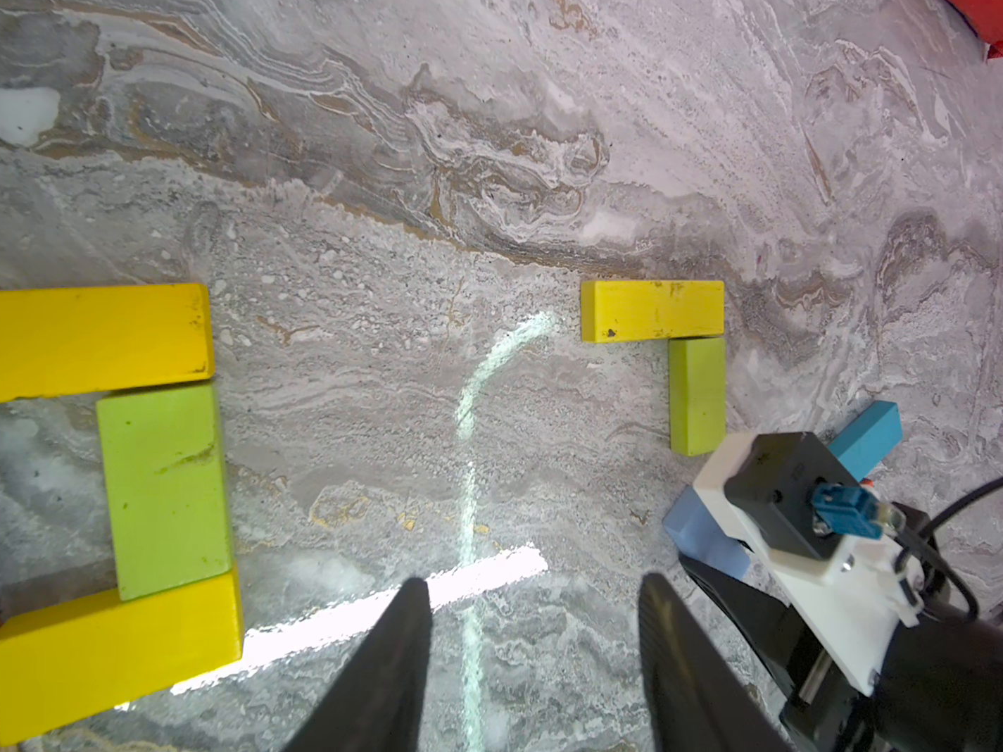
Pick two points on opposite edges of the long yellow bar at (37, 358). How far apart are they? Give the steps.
True span ≈ 2.9 cm
Endpoints: (34, 290), (40, 397)
Span in the image = √((40 - 34)² + (397 - 290)²) = 107 px
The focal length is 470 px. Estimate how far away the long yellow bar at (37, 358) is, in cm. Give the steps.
Distance = focal length · true span / span in the image = 470 · 2.9 / 107 = 12.7 cm
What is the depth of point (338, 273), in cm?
18.8
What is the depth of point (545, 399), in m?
0.234
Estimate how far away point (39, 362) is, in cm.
13.6
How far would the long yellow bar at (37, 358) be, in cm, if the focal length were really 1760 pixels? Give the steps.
Distance = focal length · true span / span in the image = 1760 · 2.9 / 107 = 47.7 cm
